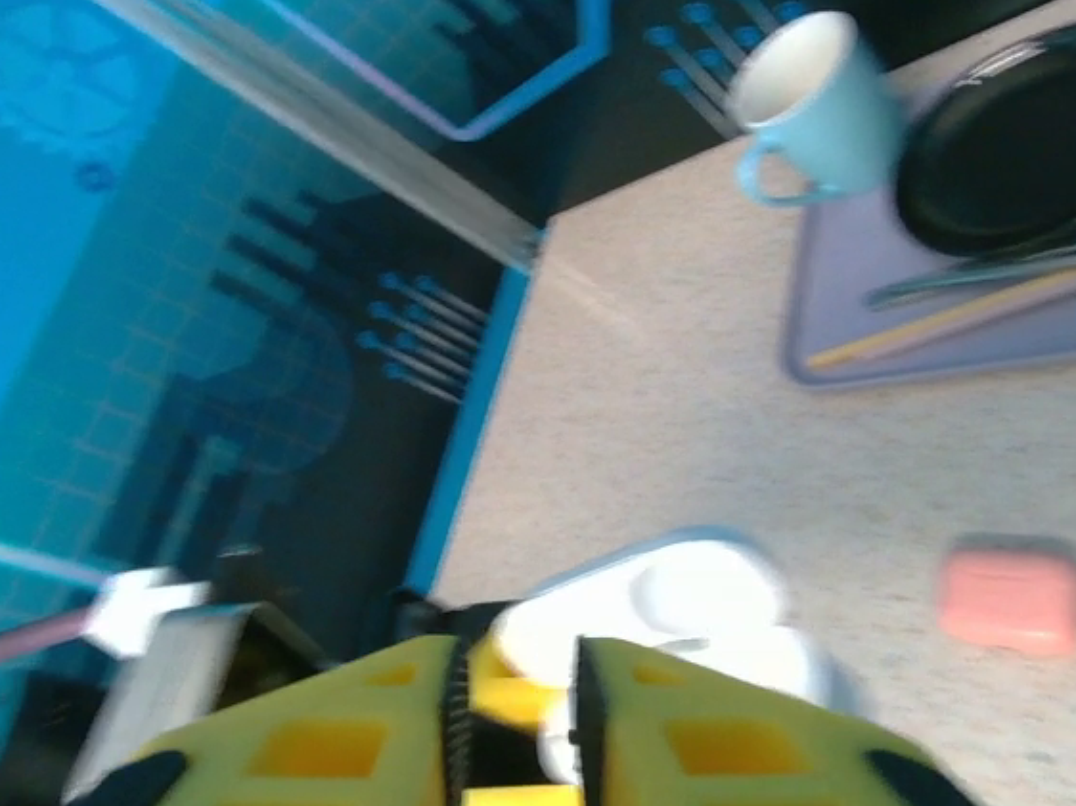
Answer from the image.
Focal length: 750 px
For the blue mug and the pink case, whose distance to the camera is larger?
I think the blue mug.
How wide is the blue mug, for grasping purposes?
Somewhere near 0.093 m.
Estimate, in the real 3D scene, the distance from the blue mug located at (816, 100) to the pink case located at (1008, 598).
Looks like 0.295 m.
how far away is the black plate from the camera in this shot
I'd estimate 0.429 m.
